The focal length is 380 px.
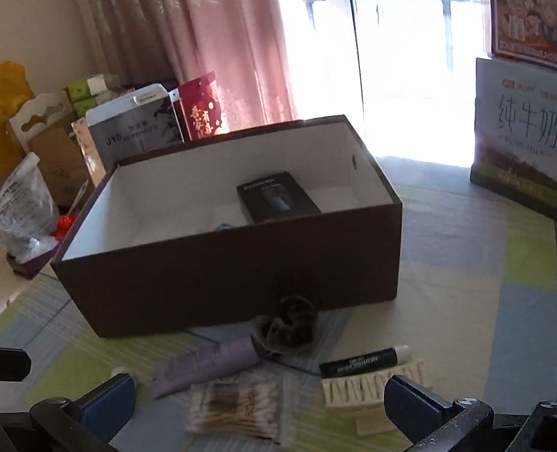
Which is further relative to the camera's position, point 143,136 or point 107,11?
point 107,11

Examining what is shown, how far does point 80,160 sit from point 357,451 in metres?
1.234

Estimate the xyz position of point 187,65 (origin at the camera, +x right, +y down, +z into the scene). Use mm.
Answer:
(-396, -735, 1584)

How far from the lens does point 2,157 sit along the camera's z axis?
1308 millimetres

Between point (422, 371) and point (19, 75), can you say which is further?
point (19, 75)

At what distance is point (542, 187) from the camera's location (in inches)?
17.33

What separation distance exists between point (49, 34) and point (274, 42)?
1207mm

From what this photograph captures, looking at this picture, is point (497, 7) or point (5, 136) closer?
point (497, 7)

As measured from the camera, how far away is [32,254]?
1.025m

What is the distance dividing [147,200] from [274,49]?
1.136 metres

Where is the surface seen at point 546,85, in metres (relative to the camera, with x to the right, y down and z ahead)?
(0.336, -0.192, 0.374)

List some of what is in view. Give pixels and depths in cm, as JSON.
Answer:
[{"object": "brown box", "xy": [241, 270], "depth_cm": 34.7}]

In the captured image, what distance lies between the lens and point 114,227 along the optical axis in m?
0.494

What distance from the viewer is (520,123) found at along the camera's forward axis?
16.94 inches

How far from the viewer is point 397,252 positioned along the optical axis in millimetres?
344

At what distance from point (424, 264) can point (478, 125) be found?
0.784 ft

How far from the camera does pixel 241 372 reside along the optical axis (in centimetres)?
34.1

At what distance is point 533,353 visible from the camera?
0.291 m
